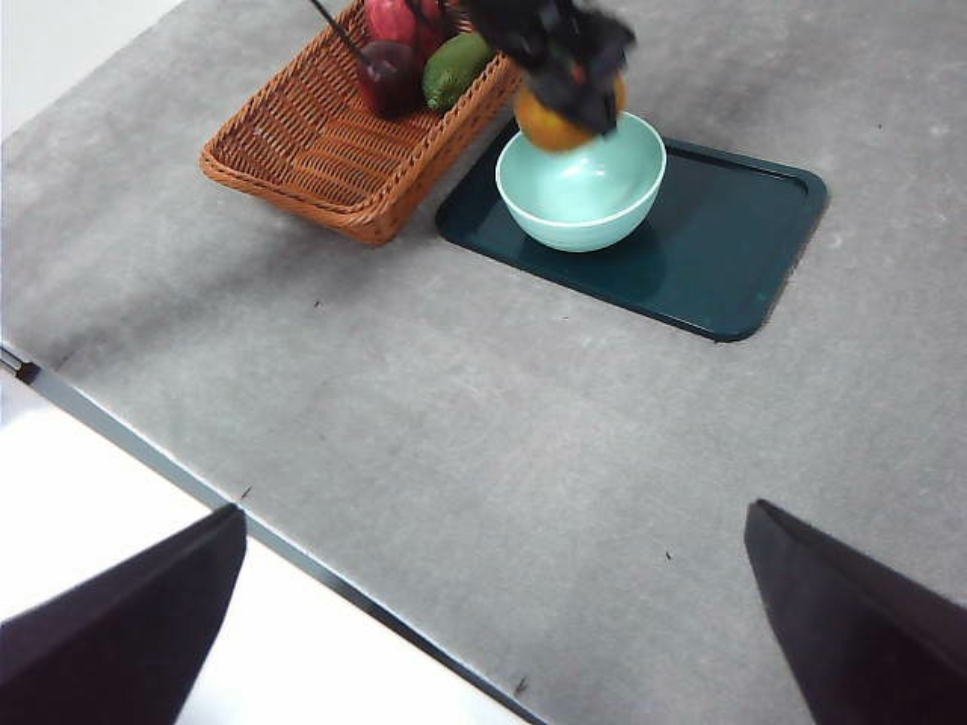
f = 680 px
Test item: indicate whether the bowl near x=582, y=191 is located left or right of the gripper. right
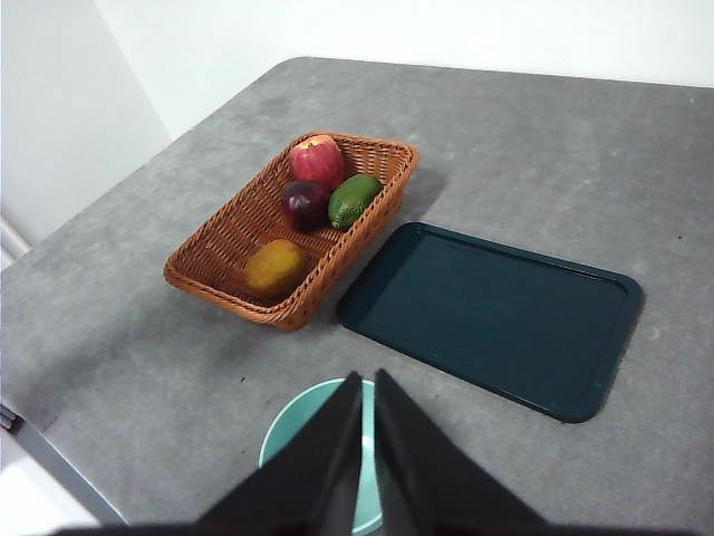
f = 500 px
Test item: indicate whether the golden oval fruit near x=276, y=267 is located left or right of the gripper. left
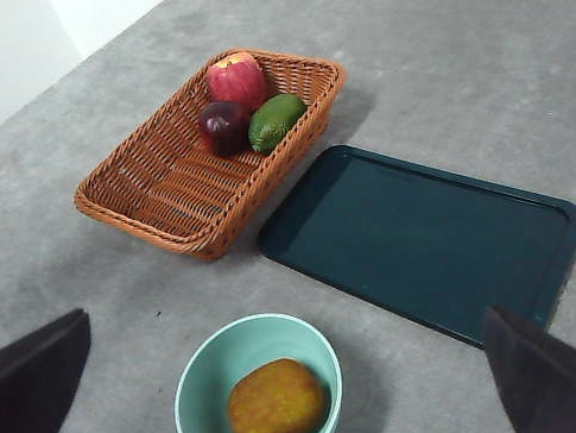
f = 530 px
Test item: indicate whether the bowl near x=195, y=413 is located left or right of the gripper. left
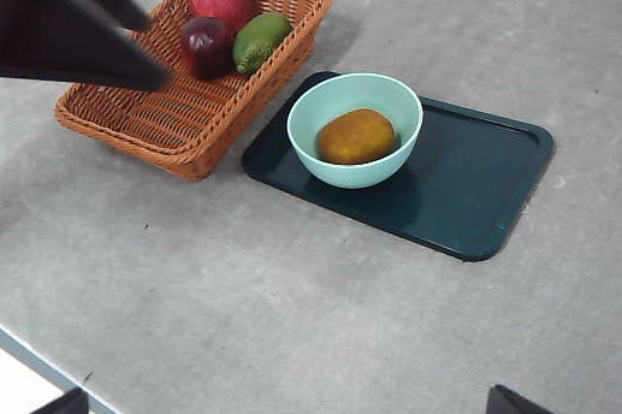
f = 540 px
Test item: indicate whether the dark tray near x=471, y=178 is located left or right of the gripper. right
